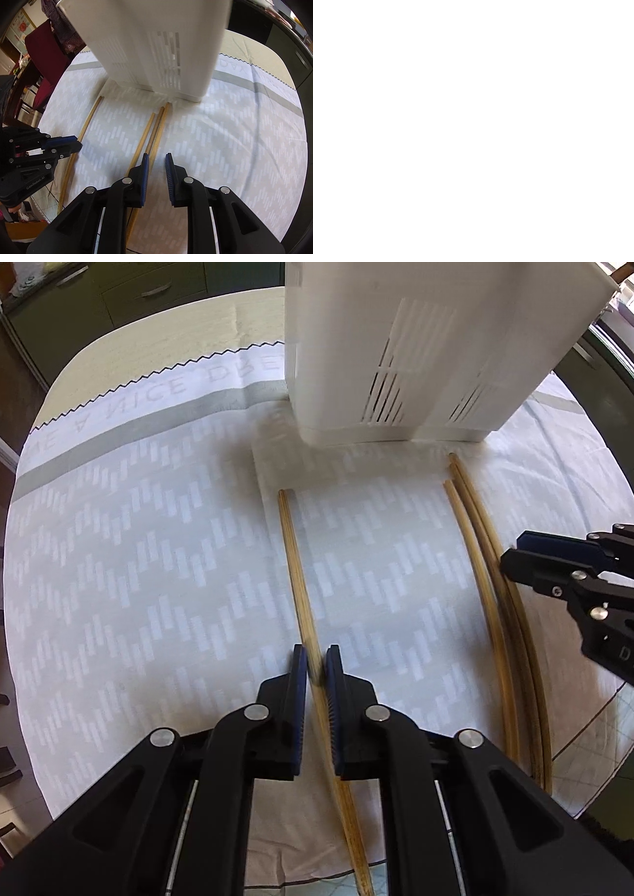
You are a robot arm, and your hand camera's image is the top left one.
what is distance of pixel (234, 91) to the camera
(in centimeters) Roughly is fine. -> 14 centimeters.
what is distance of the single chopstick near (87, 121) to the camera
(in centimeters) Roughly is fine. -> 17 centimeters.
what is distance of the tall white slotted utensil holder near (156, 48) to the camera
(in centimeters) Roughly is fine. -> 8 centimeters.
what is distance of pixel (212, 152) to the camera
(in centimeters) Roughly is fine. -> 13 centimeters.
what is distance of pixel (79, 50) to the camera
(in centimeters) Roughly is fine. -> 86 centimeters.
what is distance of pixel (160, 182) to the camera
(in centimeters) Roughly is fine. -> 13 centimeters.
